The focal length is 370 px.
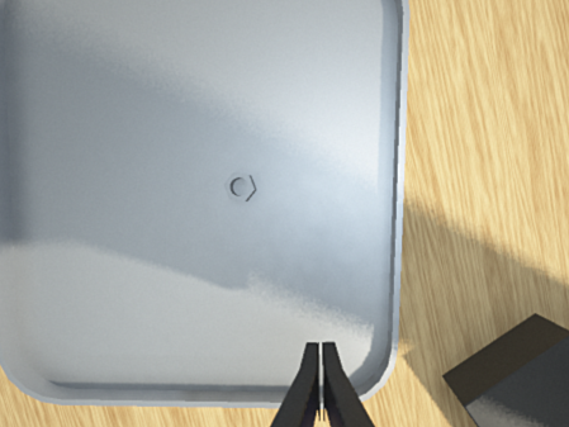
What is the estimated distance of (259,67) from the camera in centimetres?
22.5

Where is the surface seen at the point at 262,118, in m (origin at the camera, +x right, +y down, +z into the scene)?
(-0.012, -0.057, 0.226)

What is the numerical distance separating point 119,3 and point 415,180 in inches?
8.07

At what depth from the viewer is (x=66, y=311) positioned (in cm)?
24.1

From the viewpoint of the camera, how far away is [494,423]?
0.187 meters

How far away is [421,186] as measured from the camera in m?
0.222

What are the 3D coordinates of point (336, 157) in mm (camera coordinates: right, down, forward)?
(33, -34, 223)

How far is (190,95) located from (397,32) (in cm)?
12.9

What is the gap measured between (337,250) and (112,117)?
0.158 m

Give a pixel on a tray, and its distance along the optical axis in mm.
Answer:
(153, 145), 232 mm

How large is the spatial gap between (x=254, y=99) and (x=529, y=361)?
216 millimetres

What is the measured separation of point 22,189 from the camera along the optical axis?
0.789 feet

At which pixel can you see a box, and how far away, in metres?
(536, 397), 0.185 metres

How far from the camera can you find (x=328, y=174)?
224mm

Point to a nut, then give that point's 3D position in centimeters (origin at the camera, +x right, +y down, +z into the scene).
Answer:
(231,190), at (-3.0, -1.3, 22.2)

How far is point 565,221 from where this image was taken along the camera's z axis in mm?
214

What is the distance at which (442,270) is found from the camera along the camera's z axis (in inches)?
8.75
